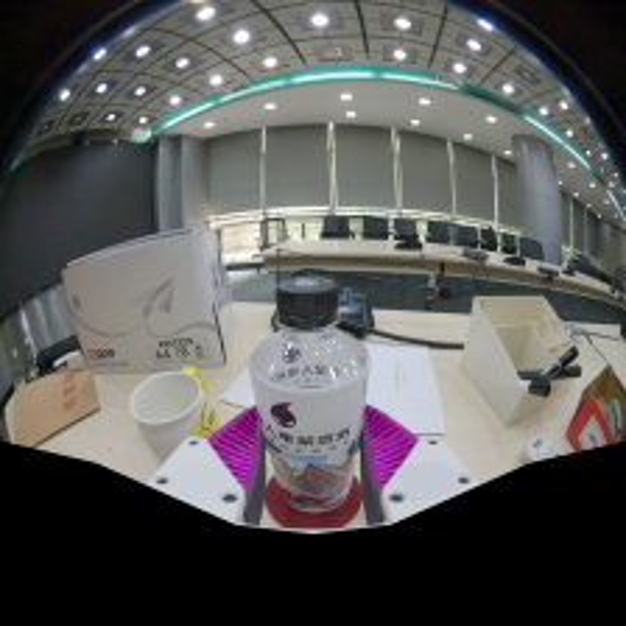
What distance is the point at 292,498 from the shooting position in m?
0.149

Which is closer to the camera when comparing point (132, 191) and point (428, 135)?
point (132, 191)

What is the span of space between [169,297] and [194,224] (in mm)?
5011

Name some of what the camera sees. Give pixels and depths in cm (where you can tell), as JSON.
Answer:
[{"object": "white folded sign", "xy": [146, 297], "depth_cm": 30.6}, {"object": "clear plastic water bottle", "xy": [311, 392]}, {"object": "white paper cup", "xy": [166, 412], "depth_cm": 21.5}, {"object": "white box", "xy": [518, 353], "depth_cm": 29.0}, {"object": "table", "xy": [456, 398], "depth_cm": 28.6}]

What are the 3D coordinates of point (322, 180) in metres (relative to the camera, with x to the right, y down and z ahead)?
(0.172, -2.764, 4.614)

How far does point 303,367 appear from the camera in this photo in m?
0.107

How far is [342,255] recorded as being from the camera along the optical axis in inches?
63.86

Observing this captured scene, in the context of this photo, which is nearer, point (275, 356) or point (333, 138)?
point (275, 356)

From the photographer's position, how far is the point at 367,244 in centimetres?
205.0

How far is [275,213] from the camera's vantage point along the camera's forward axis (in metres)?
4.904

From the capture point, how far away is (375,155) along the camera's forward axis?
4334 millimetres

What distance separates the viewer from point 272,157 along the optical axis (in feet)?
14.609

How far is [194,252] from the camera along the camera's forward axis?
1.005 feet

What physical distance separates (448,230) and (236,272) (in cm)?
434.5

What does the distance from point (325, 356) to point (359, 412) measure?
35 mm

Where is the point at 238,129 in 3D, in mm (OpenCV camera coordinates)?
(-1649, -3961, 4006)

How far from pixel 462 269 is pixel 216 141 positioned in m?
5.669

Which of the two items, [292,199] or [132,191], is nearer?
[132,191]
